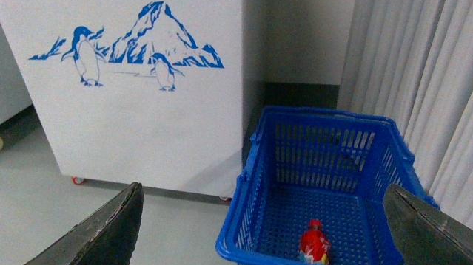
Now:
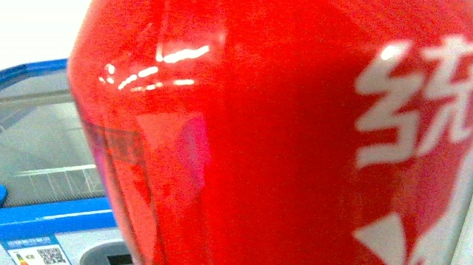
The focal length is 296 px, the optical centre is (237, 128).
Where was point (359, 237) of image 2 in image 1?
moved
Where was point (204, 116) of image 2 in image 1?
out of view
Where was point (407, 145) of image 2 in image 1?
out of view
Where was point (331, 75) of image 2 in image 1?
out of view
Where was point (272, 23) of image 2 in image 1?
out of view
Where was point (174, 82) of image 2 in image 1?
out of view
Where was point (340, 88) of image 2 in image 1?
out of view
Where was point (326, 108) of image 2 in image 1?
out of view
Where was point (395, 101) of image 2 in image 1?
out of view
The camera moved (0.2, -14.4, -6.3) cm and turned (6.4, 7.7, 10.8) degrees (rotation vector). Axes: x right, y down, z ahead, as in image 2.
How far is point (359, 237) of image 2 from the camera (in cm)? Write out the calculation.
In image 1: it moved, so can't triangulate
Depth by eye ≈ 7.5 cm
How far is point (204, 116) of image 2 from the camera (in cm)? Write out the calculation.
In image 1: out of view, so can't triangulate
Depth by eye ≈ 8.3 cm
